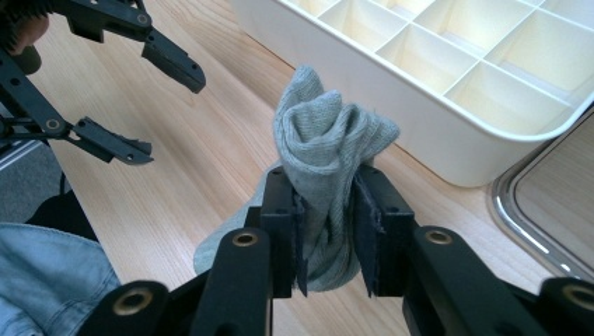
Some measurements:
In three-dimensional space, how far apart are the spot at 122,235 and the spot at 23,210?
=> 1121 mm
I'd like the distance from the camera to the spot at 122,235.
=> 240 mm
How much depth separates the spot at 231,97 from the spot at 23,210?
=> 742 mm
